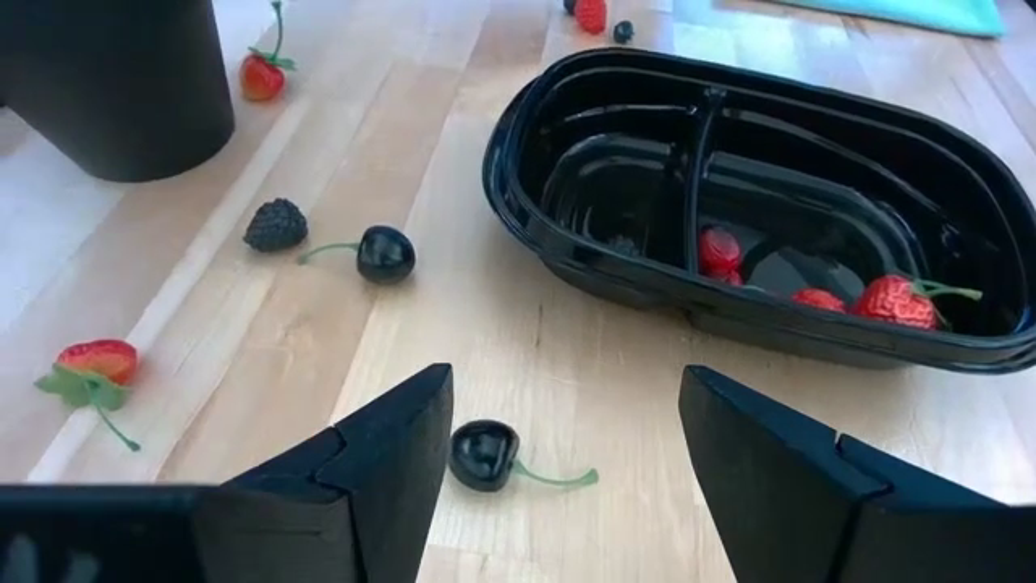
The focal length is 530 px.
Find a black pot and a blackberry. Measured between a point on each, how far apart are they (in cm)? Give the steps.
Black pot: pixel (112, 81), depth ~ 21.6 cm
Blackberry: pixel (277, 225), depth ~ 23.4 cm
Offset across the image ~ 8.4 cm
Depth offset = 23.4 - 21.6 = 1.8 cm
Straight-line distance = sqrt(offset across the image**2 + depth offset**2) = sqrt(8.4**2 + 1.8**2) = 8.6 cm
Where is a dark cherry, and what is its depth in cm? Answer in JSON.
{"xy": [483, 454], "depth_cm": 17.9}
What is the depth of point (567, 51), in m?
0.364
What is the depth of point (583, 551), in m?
0.179
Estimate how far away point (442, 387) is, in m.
0.095
